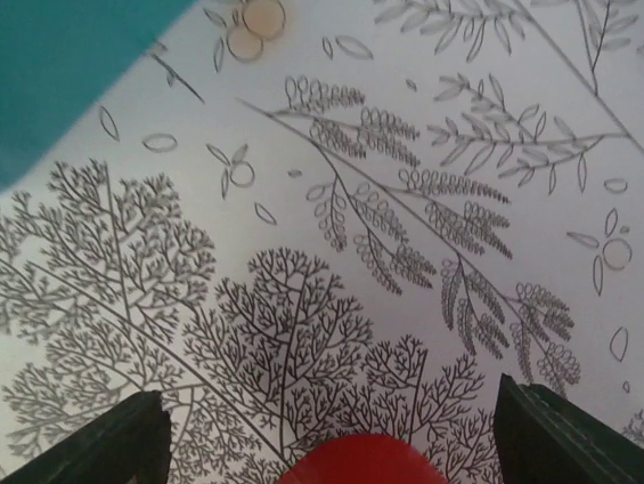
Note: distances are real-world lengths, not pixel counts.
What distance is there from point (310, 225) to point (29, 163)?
63 mm

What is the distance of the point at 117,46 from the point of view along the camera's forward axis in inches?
3.87

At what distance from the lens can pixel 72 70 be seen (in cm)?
9.2

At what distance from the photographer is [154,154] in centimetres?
11.2

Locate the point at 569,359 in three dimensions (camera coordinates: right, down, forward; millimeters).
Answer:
(64, 30, 124)

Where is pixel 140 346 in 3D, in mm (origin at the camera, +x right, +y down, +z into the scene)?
(-43, 25, 115)

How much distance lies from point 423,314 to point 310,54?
0.07m

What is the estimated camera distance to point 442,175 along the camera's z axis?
117 mm

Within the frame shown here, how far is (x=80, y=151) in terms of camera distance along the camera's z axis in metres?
0.11

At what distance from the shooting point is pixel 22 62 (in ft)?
0.26

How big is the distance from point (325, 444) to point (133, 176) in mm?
79

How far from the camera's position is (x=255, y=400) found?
119mm

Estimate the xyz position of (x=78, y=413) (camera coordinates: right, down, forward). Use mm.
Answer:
(-57, 40, 115)

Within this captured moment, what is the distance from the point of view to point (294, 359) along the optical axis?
11.8 cm

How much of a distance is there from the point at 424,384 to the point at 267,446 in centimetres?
4.2

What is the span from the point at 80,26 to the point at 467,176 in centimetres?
8.6

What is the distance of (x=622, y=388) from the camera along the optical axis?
126mm

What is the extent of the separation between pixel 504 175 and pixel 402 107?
30 mm
